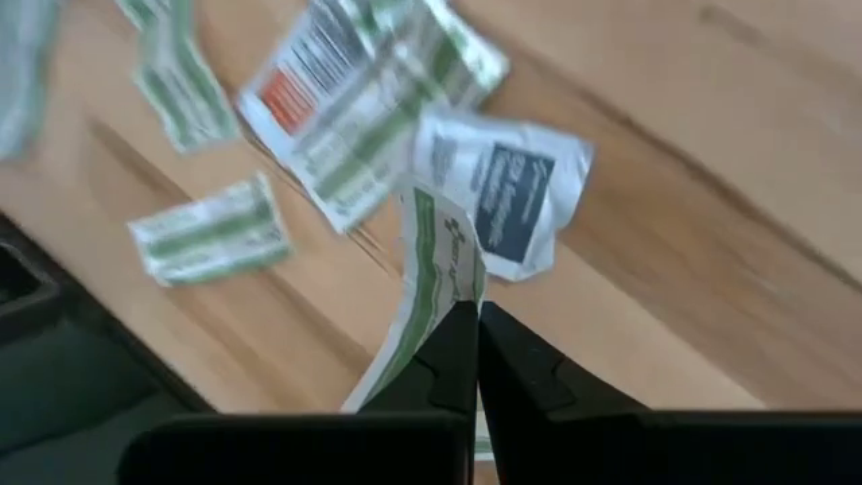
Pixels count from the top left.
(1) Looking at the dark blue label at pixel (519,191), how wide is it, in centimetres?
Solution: 2.0 centimetres
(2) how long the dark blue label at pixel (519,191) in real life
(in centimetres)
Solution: 3.5 centimetres
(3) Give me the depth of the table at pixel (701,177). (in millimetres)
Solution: 121 millimetres
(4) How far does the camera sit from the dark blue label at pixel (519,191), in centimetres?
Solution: 13.9 centimetres
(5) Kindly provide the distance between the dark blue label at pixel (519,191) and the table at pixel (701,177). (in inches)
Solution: 2.0 inches
